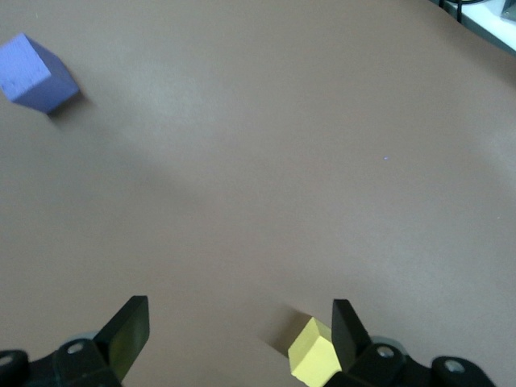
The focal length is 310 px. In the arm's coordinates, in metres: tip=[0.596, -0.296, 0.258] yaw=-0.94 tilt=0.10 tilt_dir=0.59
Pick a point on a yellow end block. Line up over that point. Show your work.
Yellow end block: pixel (314, 355)
Going straight down, the gripper lands at: (252, 244)
Error right in the picture ~ 0.072 m
Error up in the picture ~ -0.123 m
Picture right, in the arm's axes = (cos(yaw), sin(yaw)) = (cos(-0.94), sin(-0.94)) = (0.590, -0.808)
Picture up, in the arm's axes = (-sin(yaw), cos(yaw)) = (0.808, 0.590)
Move = error right * picture right + error up * picture up = 0.072 * (0.590, -0.808) + (-0.123) * (0.808, 0.590) = (-0.057, -0.131) m
Goal = tip + move = (0.596, -0.296) + (-0.057, -0.131) = (0.539, -0.427) m
Length of the move = sqrt((-0.057)**2 + (-0.131)**2) = 0.143 m
Already lined up (within 0.02 m)? 0.143 >= 0.02, so no
